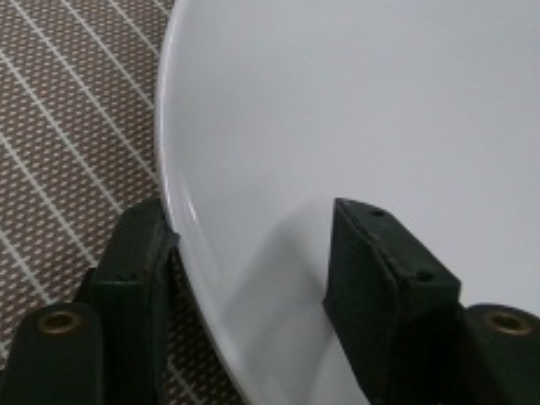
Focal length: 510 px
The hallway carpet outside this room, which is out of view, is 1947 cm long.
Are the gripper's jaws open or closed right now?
They are open
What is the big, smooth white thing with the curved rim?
A white plate
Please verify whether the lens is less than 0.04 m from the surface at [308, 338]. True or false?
False.
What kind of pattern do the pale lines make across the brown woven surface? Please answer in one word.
Stripes
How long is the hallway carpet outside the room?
The hallway carpet is 1947 cm long.
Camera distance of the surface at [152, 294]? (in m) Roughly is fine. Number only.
0.07
